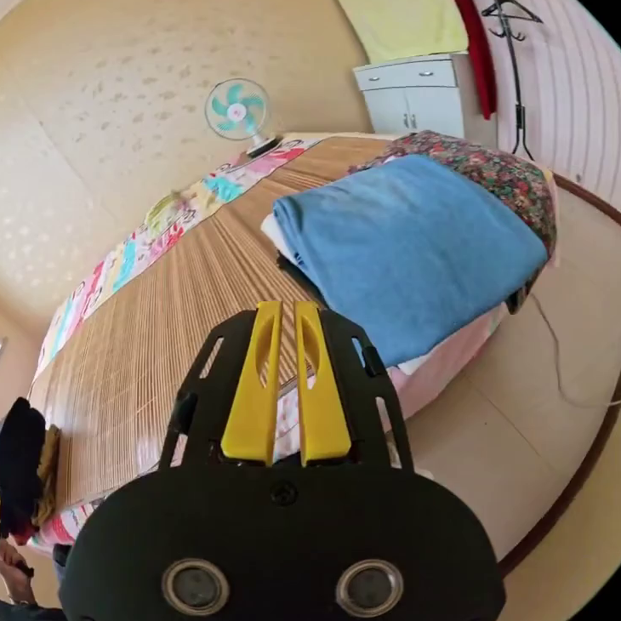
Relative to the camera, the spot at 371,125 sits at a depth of 163.8 centimetres.
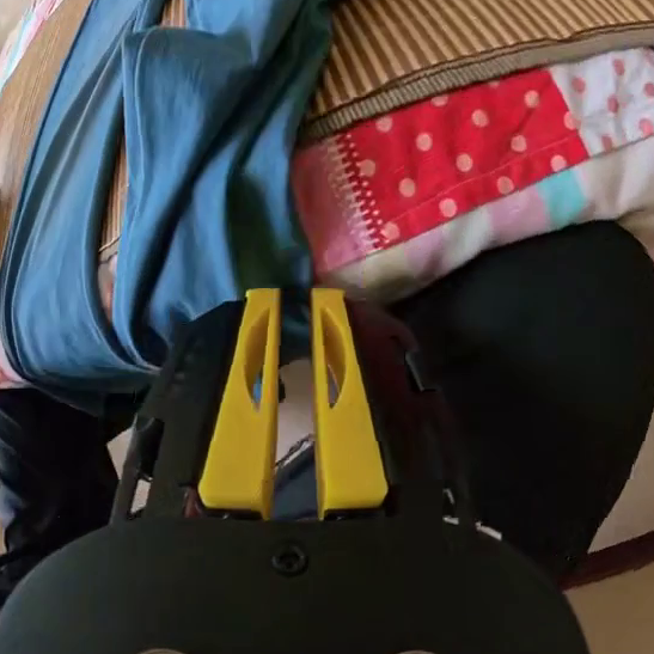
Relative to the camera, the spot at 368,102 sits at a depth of 14.4 centimetres.
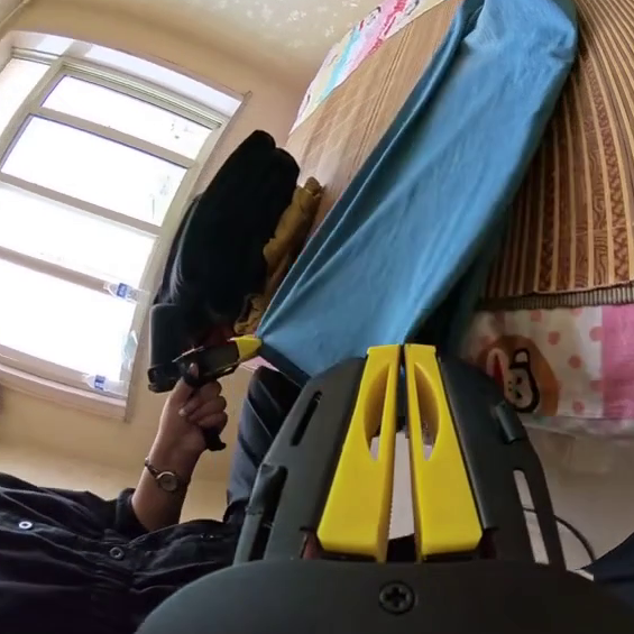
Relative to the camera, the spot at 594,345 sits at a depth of 13.8 centimetres.
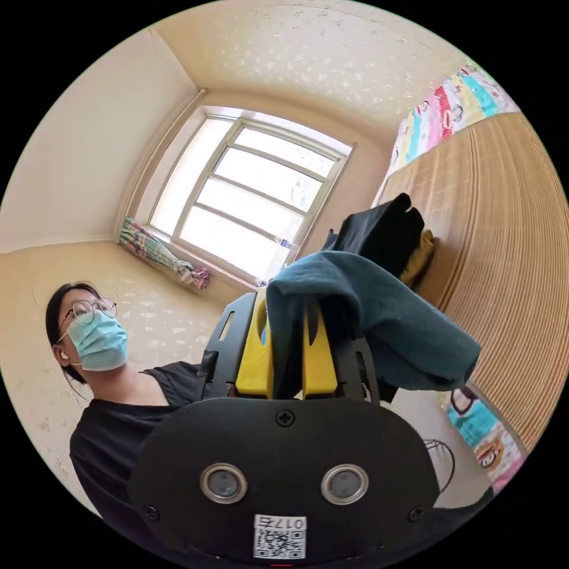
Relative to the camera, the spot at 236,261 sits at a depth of 178.2 centimetres.
